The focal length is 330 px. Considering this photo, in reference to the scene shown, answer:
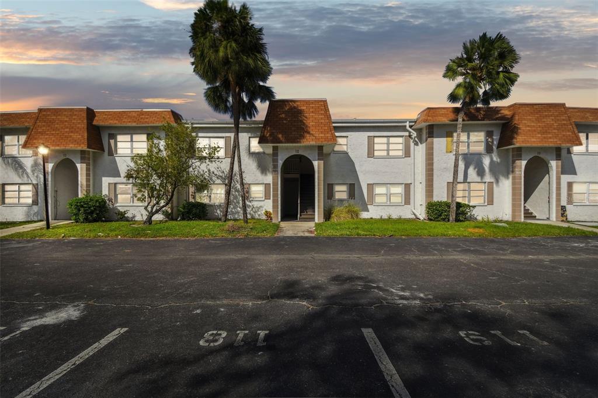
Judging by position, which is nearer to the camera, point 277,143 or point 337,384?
point 337,384

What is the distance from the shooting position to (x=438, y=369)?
14.3 ft

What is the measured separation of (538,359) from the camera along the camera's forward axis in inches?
183

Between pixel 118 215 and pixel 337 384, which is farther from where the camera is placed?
pixel 118 215

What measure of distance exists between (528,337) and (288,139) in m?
16.3

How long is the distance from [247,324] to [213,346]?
0.90 meters

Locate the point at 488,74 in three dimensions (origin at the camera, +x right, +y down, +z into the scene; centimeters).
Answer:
(1055, -694, 1830)

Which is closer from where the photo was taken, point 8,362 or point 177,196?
point 8,362

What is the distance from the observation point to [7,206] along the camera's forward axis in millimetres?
22156

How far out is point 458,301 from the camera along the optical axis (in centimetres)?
704

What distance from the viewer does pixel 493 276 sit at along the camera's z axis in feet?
29.7

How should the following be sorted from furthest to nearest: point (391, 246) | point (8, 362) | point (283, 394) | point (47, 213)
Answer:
point (47, 213) > point (391, 246) > point (8, 362) > point (283, 394)

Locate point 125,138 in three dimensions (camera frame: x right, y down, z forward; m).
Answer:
(-11.67, -4.06, 22.06)

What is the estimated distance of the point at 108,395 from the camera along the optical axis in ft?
12.5

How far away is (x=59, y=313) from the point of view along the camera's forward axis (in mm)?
6449

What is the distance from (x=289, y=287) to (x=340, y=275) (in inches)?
72.3

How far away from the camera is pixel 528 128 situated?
2062cm

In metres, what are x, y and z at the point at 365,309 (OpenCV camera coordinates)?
(1.33, 2.20, 6.56)

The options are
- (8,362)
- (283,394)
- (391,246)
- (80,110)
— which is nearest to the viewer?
(283,394)

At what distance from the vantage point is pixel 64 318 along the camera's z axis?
6195mm

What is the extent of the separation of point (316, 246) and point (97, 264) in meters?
7.84

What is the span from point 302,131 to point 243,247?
9.40 meters

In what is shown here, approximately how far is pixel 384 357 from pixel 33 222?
24.7 metres
